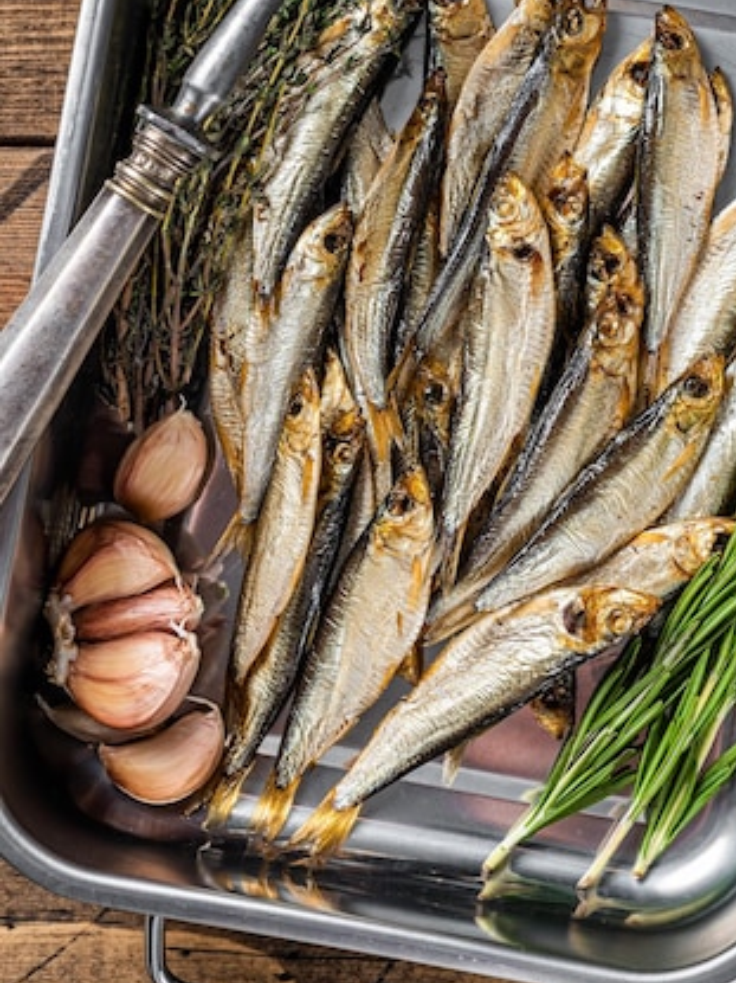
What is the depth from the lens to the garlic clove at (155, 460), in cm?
67.5
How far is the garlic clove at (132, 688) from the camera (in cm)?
65.6
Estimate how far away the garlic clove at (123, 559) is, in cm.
66.0
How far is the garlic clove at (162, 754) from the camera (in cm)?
66.9
